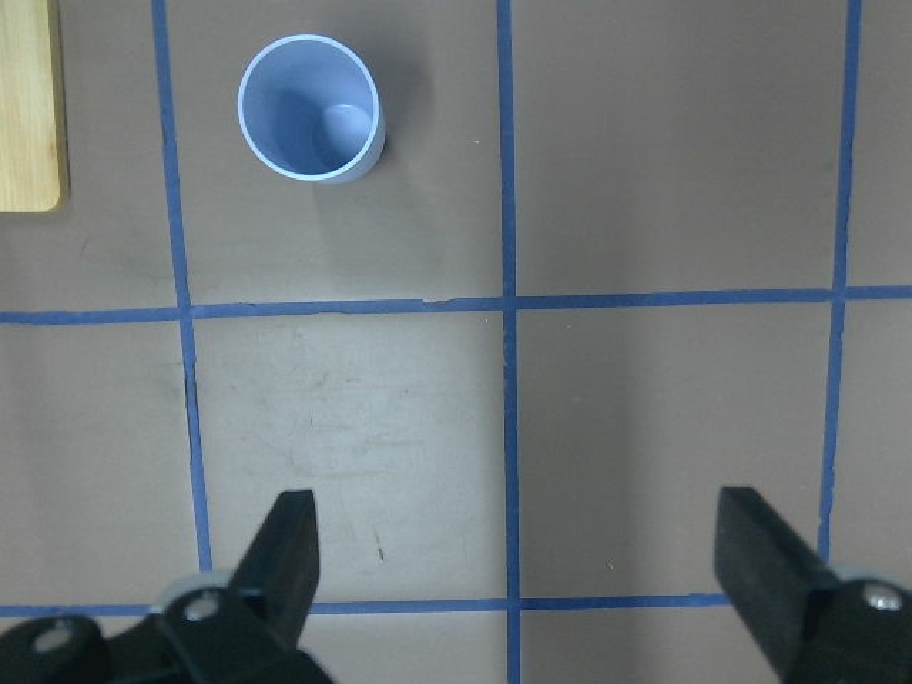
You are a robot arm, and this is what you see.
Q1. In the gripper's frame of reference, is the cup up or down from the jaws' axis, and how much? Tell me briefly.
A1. Shift 5.4 in up to line up.

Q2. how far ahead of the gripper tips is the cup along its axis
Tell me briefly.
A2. 12.7 in along the approach axis.

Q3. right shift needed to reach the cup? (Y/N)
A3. N

